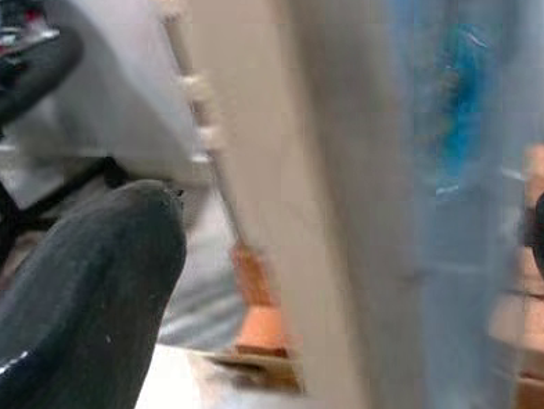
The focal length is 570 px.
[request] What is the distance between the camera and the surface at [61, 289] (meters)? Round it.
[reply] 0.07 m
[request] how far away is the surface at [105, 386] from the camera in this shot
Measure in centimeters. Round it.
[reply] 7 cm
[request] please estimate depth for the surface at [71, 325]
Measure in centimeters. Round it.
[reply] 6 cm
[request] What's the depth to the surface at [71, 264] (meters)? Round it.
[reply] 0.07 m
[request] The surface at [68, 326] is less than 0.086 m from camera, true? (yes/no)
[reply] yes
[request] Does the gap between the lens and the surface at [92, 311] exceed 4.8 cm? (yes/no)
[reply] yes
